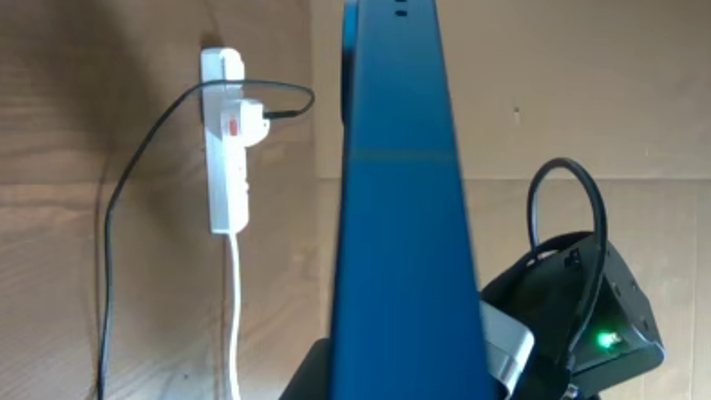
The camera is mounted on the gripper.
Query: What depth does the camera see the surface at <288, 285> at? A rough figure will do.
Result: Roughly 94 cm
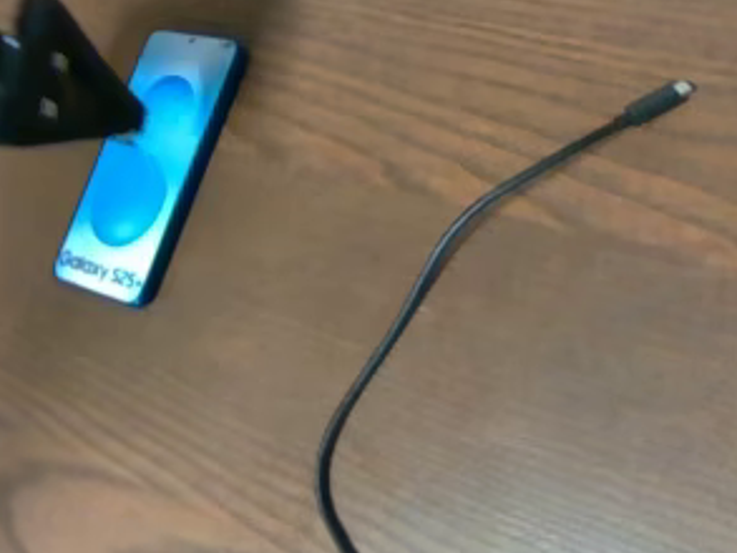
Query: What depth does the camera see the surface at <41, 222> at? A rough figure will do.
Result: Roughly 53 cm
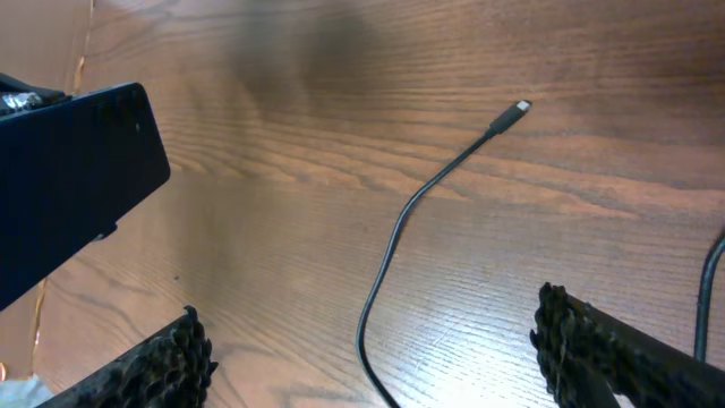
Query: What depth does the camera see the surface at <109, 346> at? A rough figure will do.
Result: Roughly 58 cm
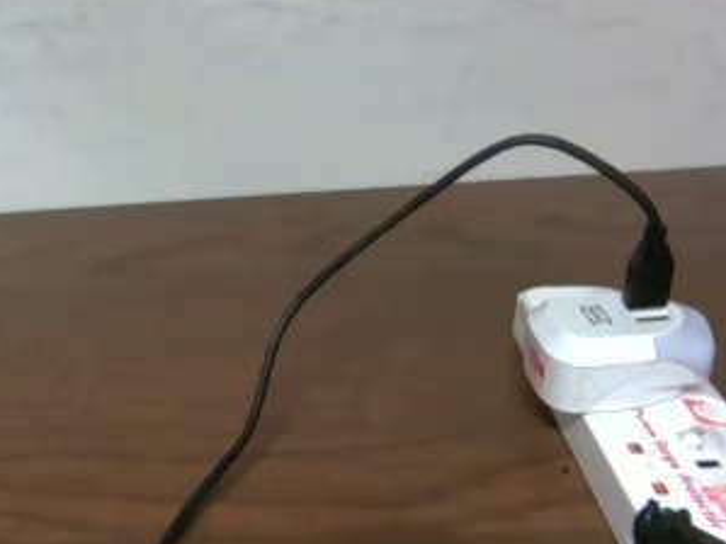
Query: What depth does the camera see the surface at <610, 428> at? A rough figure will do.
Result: Roughly 34 cm
